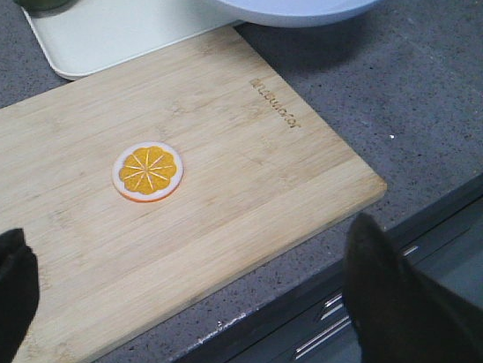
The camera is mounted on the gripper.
### Please work out how wide the orange slice at x=149, y=168 is.
5.7 cm, roughly.

### Do you think the plate at x=274, y=2 or the orange slice at x=149, y=168 is closer to the camera?
Should be the orange slice.

### What is the depth value of the wooden cutting board at x=272, y=177?
Around 34.6 cm.

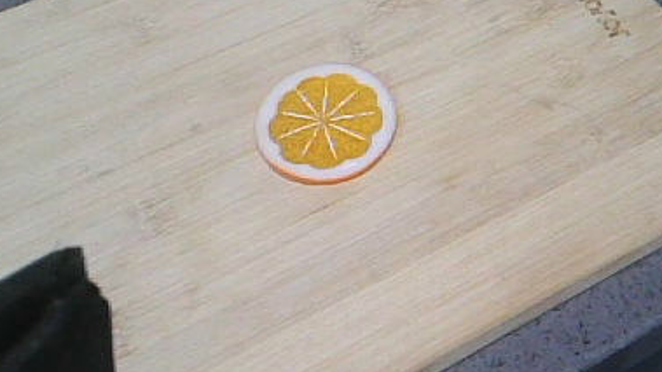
### What is the depth value of the wooden cutting board at x=572, y=135?
Around 34.6 cm.

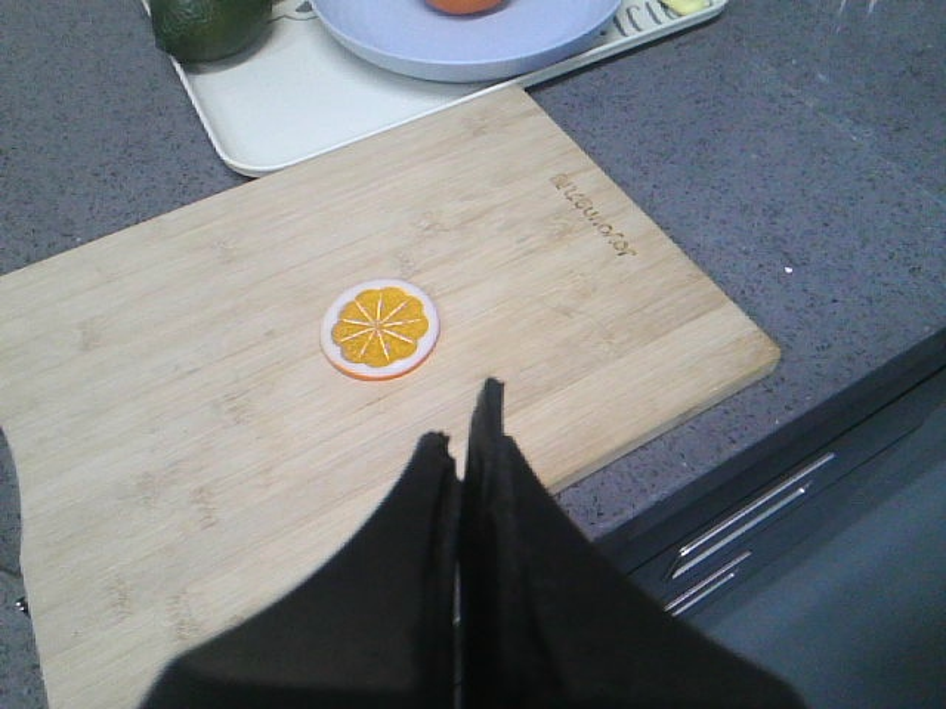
### What is the depth value of the orange slice at x=382, y=324?
Around 35.1 cm.

